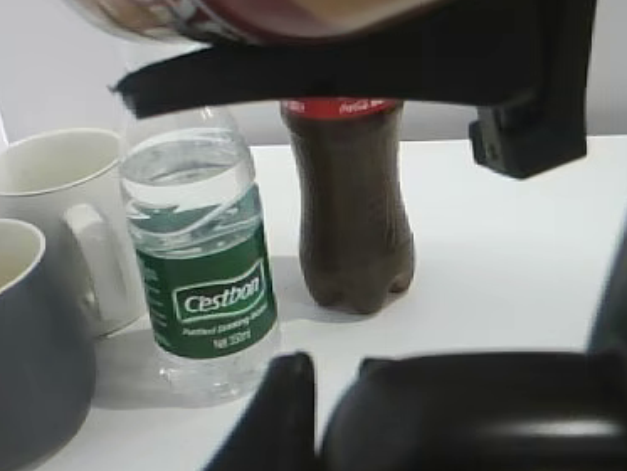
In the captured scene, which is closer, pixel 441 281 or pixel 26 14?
pixel 441 281

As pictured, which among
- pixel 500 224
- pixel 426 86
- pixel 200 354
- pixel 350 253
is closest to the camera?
pixel 426 86

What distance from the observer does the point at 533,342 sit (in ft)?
1.324

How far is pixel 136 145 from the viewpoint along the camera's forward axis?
1.114 feet

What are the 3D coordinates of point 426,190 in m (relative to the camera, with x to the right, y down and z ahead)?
(0.076, -0.030, 0.554)

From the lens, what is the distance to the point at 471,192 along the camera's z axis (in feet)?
1.791

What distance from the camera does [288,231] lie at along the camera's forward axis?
1.723 feet

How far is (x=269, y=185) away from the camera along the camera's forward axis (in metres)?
0.586

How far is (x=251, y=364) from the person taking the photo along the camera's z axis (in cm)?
38.5

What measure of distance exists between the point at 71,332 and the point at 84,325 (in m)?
0.016

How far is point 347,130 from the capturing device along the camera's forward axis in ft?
1.275

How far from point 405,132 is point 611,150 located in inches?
6.06

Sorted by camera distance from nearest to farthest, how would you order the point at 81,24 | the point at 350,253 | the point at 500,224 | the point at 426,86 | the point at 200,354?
the point at 426,86 < the point at 200,354 < the point at 350,253 < the point at 500,224 < the point at 81,24

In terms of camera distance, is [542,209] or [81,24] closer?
[542,209]

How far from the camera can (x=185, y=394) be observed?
39.3 centimetres

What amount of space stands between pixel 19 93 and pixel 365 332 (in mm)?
407

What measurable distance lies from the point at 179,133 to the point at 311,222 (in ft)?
0.357

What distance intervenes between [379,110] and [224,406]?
0.511ft

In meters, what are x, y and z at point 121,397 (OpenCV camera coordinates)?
(-0.091, 0.077, 0.401)

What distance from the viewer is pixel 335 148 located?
0.394 metres

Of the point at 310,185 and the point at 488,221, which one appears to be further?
the point at 488,221

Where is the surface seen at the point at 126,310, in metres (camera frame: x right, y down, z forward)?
(-0.098, 0.039, 0.438)

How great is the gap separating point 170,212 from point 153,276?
3.5cm
